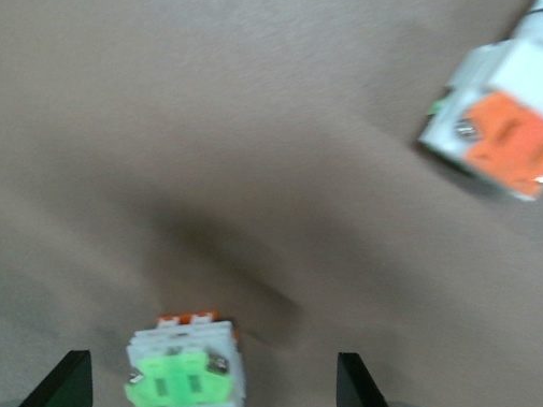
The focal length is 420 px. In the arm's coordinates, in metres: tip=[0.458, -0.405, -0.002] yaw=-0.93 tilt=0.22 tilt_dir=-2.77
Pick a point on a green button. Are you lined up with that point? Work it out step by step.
Green button: pixel (183, 394)
Going straight down, the gripper lands at: (215, 361)
Gap right in the picture ≈ -0.009 m
Gap up in the picture ≈ 0.002 m
Picture right, in the arm's axes = (cos(yaw), sin(yaw)) = (cos(-0.93), sin(-0.93)) = (0.598, -0.802)
Picture up, in the arm's axes = (-sin(yaw), cos(yaw)) = (0.802, 0.598)
Move = gap right × picture right + gap up × picture up = -0.009 × (0.598, -0.802) + 0.002 × (0.802, 0.598) = (-0.004, 0.008) m
Goal = tip + move = (0.458, -0.405) + (-0.004, 0.008) = (0.454, -0.397) m
Length of the move = √((-0.004)² + 0.008²) = 0.009 m
Lined up (within 0.02 m)? 0.009 < 0.02, so yes
